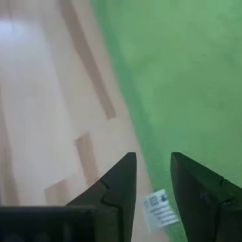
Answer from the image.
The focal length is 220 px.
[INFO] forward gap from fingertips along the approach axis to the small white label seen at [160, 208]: 19 mm
